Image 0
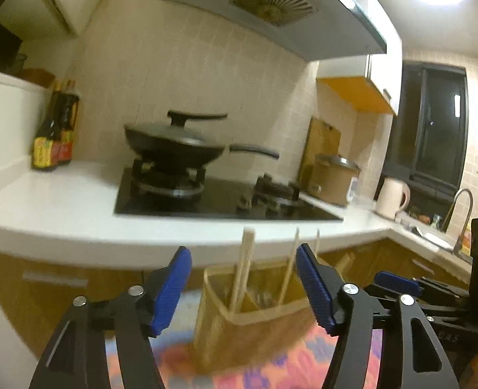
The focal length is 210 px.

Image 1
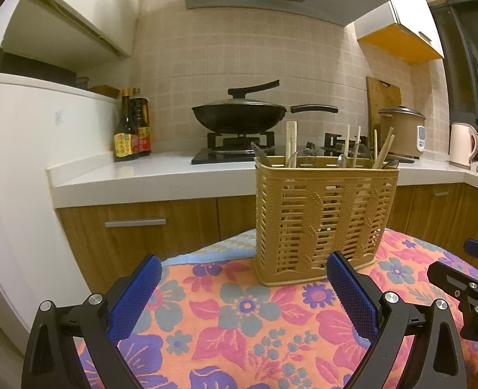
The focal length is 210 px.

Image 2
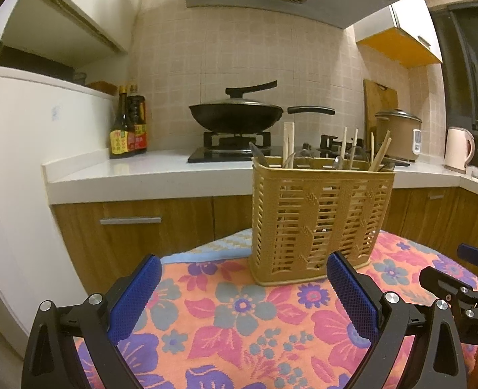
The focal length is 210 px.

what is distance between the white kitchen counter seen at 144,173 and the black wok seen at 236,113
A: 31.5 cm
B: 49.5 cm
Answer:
A
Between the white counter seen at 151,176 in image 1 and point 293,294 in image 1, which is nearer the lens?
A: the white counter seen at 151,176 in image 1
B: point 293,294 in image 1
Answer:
B
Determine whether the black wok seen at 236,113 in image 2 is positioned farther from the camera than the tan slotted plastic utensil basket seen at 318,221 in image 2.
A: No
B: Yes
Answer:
B
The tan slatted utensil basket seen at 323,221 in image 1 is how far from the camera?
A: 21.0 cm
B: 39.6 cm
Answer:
A
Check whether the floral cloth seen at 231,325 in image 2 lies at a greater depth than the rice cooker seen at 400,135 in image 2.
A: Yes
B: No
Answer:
B
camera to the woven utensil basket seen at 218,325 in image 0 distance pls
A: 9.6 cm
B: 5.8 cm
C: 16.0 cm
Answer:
C
